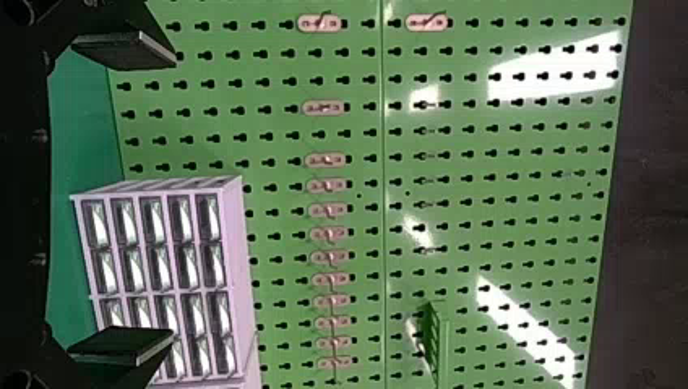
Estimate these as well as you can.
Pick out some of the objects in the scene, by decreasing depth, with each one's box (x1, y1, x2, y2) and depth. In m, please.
green metal bracket: [422, 301, 451, 389]; 0.724 m
green pegboard: [110, 0, 631, 389]; 0.705 m

